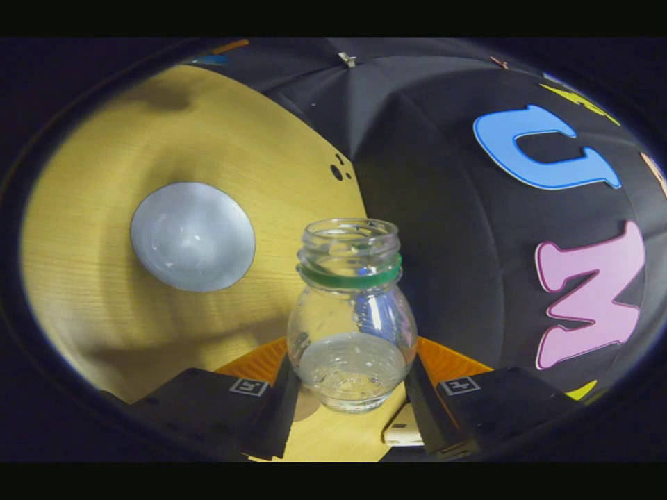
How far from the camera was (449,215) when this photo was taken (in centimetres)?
38.5

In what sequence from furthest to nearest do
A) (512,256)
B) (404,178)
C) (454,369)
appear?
(404,178) > (512,256) > (454,369)

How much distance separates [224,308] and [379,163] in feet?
1.715

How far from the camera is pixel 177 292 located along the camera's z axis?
12.6 cm

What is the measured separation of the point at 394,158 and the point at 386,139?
0.271 ft

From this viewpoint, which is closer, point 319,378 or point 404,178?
point 319,378

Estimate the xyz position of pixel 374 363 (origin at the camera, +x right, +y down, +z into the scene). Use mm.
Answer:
(18, 59, 82)

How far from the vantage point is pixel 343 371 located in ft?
0.271

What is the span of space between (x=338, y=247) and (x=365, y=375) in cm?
6.9

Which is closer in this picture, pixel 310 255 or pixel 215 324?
pixel 310 255

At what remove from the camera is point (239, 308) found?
17.4cm

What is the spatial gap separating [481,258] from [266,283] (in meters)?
0.376

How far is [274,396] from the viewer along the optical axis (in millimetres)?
64

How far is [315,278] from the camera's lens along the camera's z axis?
0.084 m

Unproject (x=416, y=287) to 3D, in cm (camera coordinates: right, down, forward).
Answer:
(18.2, 9.1, 43.3)

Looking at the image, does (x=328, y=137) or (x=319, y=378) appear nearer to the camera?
(x=319, y=378)

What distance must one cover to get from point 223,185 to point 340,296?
0.189m

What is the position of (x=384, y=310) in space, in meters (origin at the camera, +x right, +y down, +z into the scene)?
(0.022, 0.029, 0.086)

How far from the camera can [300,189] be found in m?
0.317

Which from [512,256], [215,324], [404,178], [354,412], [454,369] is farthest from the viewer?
[404,178]

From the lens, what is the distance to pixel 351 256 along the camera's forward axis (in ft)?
0.259

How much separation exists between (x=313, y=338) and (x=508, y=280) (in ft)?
1.291

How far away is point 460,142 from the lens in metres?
0.341
